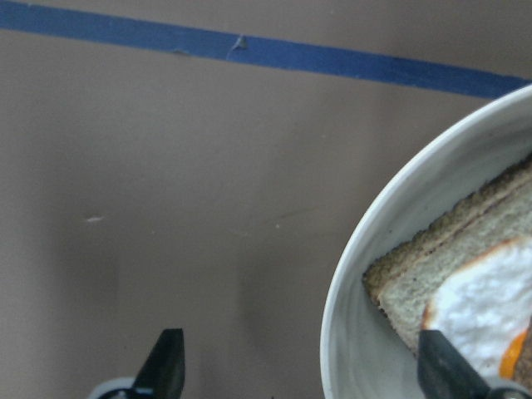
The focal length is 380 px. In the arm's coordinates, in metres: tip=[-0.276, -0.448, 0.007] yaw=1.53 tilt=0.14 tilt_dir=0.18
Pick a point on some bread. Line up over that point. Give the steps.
Bread: at (401, 280)
Spot straight below the gripper: (295, 324)
Offset right in the picture: about 0.038 m
Offset up in the picture: about 0.032 m
Picture right, in the arm's axes = (cos(yaw), sin(yaw)) = (cos(1.53), sin(1.53)) = (0.041, 0.999)
Picture up, in the arm's axes = (-sin(yaw), cos(yaw)) = (-0.999, 0.041)
Move = offset right * picture right + offset up * picture up = 0.038 * (0.041, 0.999) + 0.032 * (-0.999, 0.041) = (-0.030, 0.039) m
Target = tip + move = (-0.276, -0.448) + (-0.030, 0.039) = (-0.306, -0.409) m
Length of the move = sqrt((-0.030)^2 + 0.039^2) = 0.049 m
Lined up to begin with (within 0.02 m)? 0.049 >= 0.02, so no
